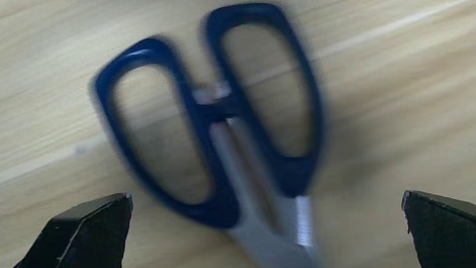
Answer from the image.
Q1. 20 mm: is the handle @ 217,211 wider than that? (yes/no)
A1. yes

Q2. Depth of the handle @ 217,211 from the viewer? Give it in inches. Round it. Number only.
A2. 5

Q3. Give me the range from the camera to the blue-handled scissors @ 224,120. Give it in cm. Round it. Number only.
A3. 15

